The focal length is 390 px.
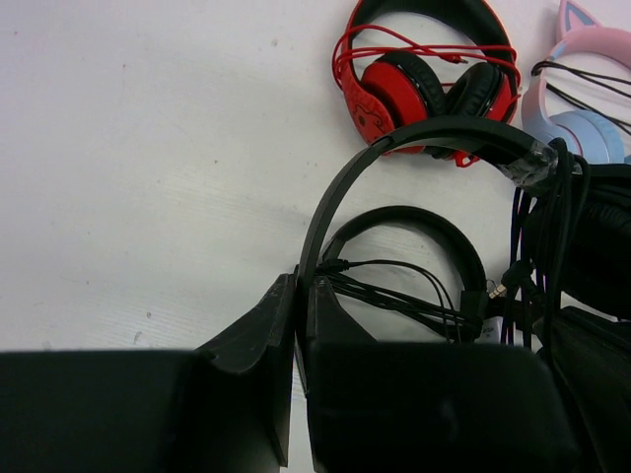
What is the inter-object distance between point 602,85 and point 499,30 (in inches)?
4.64

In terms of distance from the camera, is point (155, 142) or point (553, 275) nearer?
point (553, 275)

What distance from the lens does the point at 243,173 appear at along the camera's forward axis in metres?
0.365

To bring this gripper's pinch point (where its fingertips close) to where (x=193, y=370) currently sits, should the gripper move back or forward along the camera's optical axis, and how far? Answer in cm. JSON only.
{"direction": "back", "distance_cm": 11.0}

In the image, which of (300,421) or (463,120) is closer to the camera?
(463,120)

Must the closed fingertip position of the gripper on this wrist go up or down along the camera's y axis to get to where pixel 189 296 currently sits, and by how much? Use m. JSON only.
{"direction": "down", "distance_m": 0.034}

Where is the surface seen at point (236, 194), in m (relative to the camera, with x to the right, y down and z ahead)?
(-0.077, -0.044, 0.363)

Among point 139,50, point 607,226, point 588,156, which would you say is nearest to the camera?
point 607,226

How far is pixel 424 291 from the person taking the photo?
377 millimetres

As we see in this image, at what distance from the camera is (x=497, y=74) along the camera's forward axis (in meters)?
0.316

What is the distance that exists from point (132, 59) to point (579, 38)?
0.443 m

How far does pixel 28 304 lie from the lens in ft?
1.103

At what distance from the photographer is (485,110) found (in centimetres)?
30.6

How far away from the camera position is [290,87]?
375 mm

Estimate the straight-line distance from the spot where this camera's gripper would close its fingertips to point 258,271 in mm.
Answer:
218

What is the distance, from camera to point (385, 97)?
12.16 inches

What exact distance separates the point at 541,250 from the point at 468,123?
0.195 ft

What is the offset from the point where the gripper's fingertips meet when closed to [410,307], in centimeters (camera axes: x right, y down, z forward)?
(8.7, 4.2, 18.8)

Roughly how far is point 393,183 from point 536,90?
0.162 m

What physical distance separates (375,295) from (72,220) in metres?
0.281

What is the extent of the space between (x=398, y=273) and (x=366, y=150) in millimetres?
255

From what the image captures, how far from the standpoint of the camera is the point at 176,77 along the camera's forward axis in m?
0.362

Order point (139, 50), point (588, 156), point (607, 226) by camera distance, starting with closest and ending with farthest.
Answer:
point (607, 226) < point (588, 156) < point (139, 50)

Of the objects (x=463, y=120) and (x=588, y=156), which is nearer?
(x=463, y=120)

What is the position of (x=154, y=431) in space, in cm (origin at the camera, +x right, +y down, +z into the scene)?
(-1.4, 1.6, 3.2)

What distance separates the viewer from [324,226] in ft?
0.440

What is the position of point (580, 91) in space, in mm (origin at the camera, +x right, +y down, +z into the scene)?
(281, -162, 409)
